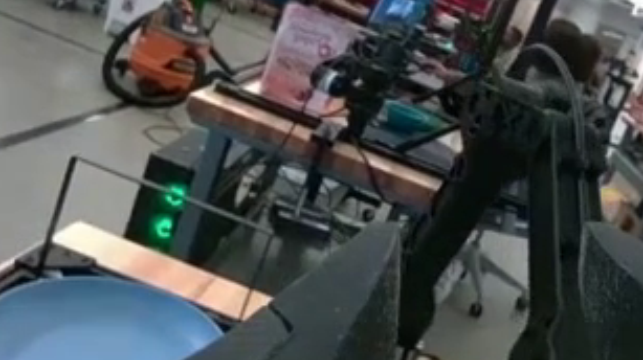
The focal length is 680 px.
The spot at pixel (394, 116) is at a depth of 2.1 m.
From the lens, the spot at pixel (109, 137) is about 3.9 m away.
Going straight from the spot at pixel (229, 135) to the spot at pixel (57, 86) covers 2.9 m.
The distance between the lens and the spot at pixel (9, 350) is 0.6 m.
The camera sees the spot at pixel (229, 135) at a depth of 1.8 m.
